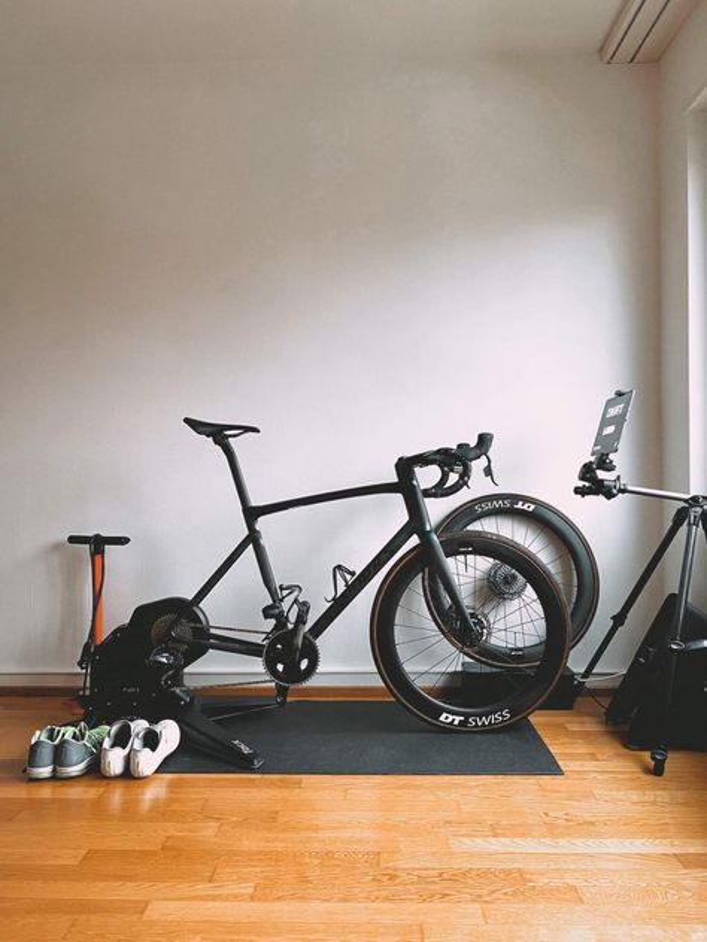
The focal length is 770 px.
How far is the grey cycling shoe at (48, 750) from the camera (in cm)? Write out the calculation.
Opposite edges: (81, 722), (37, 780)
True span parallel to the image plane ≈ 22.4 cm
Apparent span = √((81 − 37)² + (780 − 722)²) = 73 px
Depth = focal length × true span ÷ apparent span = 770 × 22.4 ÷ 73 = 236.3 cm
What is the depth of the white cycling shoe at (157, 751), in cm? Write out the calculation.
Opposite edges: (176, 722), (129, 772)
True span parallel to the image plane ≈ 21.7 cm
Apparent span = √((176 − 129)² + (772 − 722)²) = 69 px
Depth = focal length × true span ÷ apparent span = 770 × 21.7 ÷ 69 = 242.2 cm
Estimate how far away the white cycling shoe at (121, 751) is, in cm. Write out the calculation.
Opposite edges: (133, 719), (107, 778)
True span parallel to the image plane ≈ 20.0 cm
Apparent span = √((133 − 107)² + (778 − 719)²) = 64 px
Depth = focal length × true span ÷ apparent span = 770 × 20.0 ÷ 64 = 240.6 cm
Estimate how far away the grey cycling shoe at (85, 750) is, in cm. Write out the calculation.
Opposite edges: (83, 722), (63, 779)
True span parallel to the image plane ≈ 18.5 cm
Apparent span = √((83 − 63)² + (779 − 722)²) = 60 px
Depth = focal length × true span ÷ apparent span = 770 × 18.5 ÷ 60 = 237.4 cm
